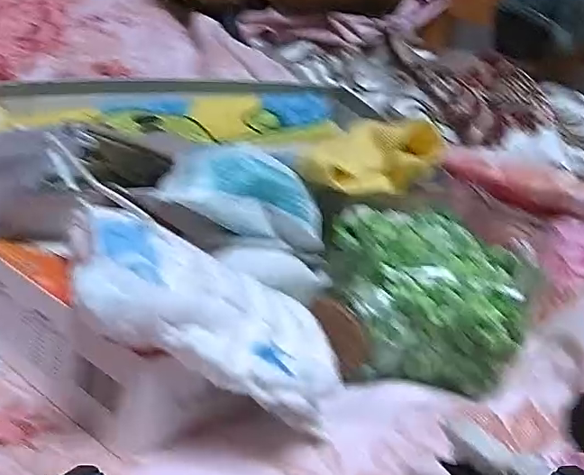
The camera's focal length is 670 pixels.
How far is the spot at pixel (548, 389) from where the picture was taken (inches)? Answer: I'd say 13.8 inches.
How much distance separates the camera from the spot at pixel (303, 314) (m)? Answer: Somewhere near 0.302 metres.
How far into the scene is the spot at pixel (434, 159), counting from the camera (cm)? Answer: Approximately 41.7 centimetres.
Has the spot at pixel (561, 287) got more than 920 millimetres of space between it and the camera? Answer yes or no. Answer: No.
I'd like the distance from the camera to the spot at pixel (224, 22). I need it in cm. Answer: 85.7 centimetres.
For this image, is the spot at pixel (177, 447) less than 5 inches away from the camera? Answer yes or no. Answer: No.
